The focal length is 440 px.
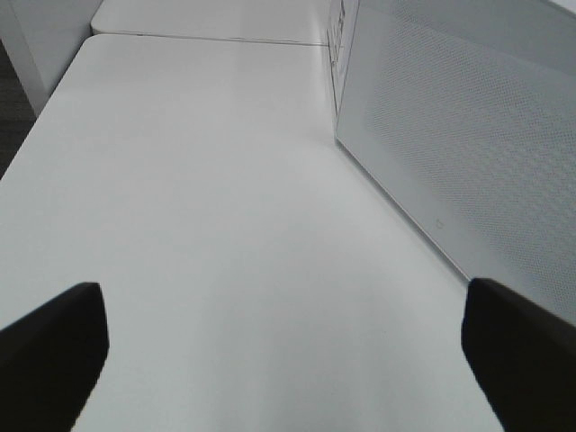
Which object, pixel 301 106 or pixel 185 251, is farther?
pixel 301 106

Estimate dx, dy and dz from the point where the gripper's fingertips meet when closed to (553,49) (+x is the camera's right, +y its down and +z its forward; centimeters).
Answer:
(15.7, -11.8, 14.2)

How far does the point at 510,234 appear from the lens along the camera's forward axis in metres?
0.336

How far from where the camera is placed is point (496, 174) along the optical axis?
33.0 cm

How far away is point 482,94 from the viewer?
12.57 inches

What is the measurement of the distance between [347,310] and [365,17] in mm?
264

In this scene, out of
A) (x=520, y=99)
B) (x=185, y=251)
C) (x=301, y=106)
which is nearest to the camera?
(x=520, y=99)

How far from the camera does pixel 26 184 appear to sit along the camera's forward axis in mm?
456

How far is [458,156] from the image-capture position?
0.359m

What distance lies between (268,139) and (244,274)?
183 mm

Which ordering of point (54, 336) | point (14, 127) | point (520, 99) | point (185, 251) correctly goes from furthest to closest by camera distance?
point (14, 127), point (185, 251), point (520, 99), point (54, 336)

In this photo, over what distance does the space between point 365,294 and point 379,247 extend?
0.054m

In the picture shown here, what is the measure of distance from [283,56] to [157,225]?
0.327 m

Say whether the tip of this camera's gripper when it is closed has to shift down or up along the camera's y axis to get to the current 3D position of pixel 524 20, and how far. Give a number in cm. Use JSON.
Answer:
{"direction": "up", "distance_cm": 13.9}

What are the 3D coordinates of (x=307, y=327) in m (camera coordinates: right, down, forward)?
(0.017, 0.106, 0.361)

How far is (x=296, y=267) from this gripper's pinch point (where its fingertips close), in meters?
0.281

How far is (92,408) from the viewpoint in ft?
1.020

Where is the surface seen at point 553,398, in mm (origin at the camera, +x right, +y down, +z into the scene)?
(52, 39, 87)

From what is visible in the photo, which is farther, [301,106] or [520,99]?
[301,106]

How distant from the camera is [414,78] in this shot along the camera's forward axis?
0.380 metres

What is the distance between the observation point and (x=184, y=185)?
462 millimetres

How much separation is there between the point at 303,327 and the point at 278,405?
2.50 inches

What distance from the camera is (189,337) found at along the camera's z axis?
351 mm

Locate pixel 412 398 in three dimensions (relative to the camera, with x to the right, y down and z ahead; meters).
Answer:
(0.092, 0.147, 0.327)

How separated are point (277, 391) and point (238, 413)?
0.104 ft

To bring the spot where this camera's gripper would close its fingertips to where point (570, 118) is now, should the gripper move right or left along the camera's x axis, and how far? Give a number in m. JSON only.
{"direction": "right", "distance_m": 0.169}

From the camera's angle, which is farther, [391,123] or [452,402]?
[391,123]
